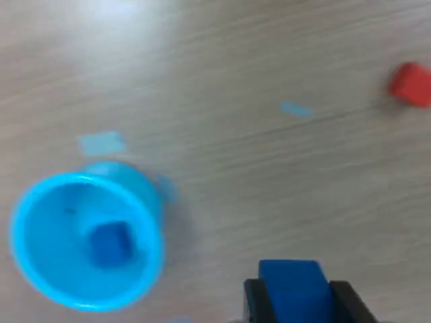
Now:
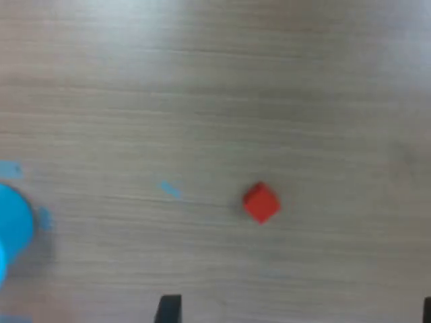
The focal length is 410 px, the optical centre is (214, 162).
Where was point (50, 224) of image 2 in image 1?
[177, 194]
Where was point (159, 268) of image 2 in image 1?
[315, 211]
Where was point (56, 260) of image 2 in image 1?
[194, 235]
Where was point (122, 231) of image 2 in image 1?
[261, 178]
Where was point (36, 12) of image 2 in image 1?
out of view
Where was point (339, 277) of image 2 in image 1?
out of view
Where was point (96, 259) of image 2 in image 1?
[239, 220]
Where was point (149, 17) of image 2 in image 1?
out of view
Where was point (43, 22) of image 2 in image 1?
out of view
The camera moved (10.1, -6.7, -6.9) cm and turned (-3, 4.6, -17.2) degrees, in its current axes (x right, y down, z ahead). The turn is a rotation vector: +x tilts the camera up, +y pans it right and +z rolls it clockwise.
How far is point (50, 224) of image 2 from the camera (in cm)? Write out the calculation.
In image 1: (177, 194)
Lens distortion: small
Corrected for the turn = (177, 194) rotated by (3, -4.6, 17.2) degrees = (139, 156)
Shift in x = 139 - 50 = 89 px
Pixels from centre = 139 - 214 = -75 px
Depth = (focal length * move right - pixels from centre * move ahead) / shift = (410 * 10.1 - (-75) * (-6.9)) / 89 = (4141 - 517.5) / 89 = 3623.5 / 89 = 40.7 cm
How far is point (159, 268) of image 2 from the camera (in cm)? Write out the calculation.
In image 1: (315, 211)
Lens distortion: small
Corrected for the turn = (315, 211) rotated by (3, -4.6, 17.2) degrees = (265, 211)
Shift in x = 265 - 159 = 106 px
Pixels from centre = 265 - 214 = 51 px
Depth = (focal length * move right - pixels from centre * move ahead) / shift = (410 * 10.1 - 51 * (-6.9)) / 106 = (4141 - (-351.9)) / 106 = 4492.9 / 106 = 42.4 cm
